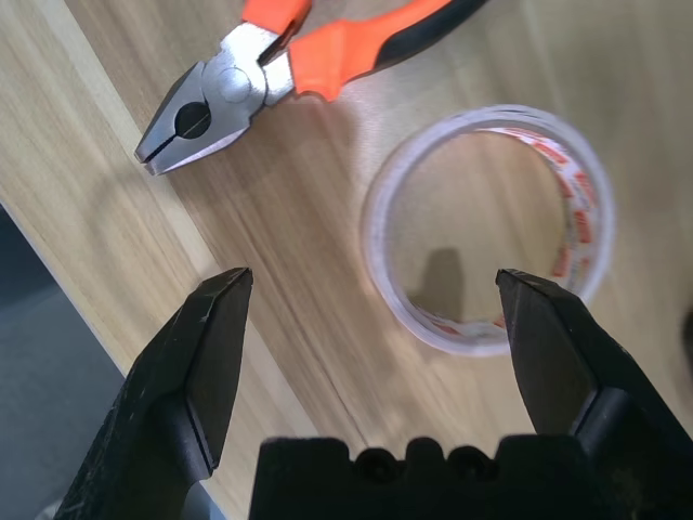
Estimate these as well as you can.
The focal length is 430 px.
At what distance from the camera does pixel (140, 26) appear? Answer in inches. Somewhere near 5.3 in.
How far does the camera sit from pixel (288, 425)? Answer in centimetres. About 17.2 cm.
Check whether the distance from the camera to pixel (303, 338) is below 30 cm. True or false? True
